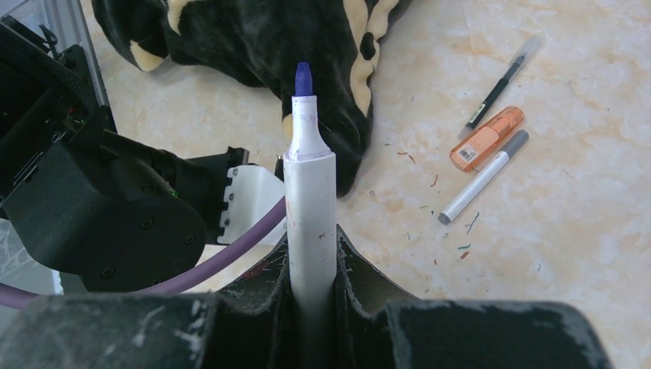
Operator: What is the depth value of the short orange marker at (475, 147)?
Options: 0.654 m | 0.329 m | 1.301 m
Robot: 0.329 m
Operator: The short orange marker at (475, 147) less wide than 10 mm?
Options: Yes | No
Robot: No
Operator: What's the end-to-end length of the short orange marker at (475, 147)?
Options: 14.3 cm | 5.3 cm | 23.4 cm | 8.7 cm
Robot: 8.7 cm
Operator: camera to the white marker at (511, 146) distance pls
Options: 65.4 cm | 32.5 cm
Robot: 32.5 cm
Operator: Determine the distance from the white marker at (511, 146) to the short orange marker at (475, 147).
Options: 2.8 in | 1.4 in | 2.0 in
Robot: 1.4 in
